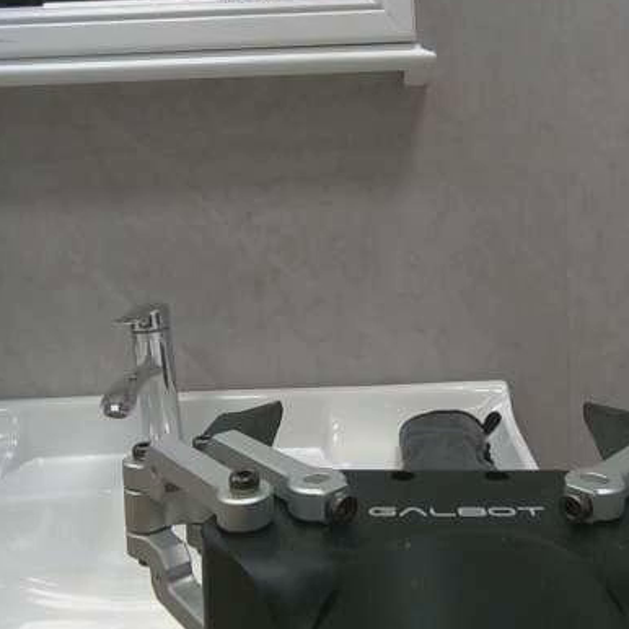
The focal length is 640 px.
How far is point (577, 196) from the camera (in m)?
0.781
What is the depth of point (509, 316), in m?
0.795
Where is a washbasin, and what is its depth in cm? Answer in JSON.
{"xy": [10, 564], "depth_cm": 66.0}
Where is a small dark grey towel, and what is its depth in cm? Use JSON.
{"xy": [437, 439], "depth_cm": 65.4}
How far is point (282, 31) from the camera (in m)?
0.642
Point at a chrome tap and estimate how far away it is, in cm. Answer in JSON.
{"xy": [152, 387], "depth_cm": 69.9}
